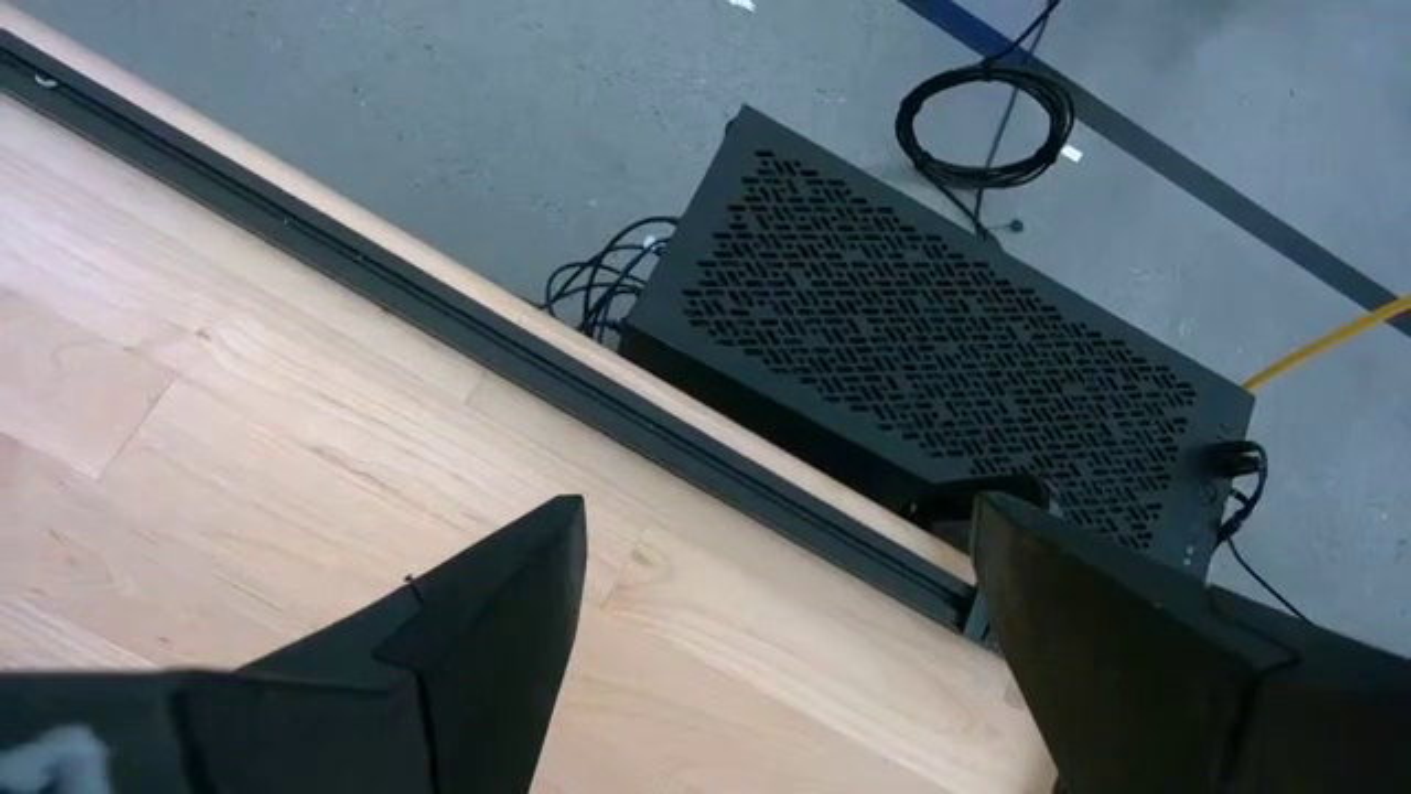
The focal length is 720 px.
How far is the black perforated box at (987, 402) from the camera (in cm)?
69.4
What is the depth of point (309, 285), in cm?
29.8
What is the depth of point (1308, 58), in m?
1.62
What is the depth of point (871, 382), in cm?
64.6
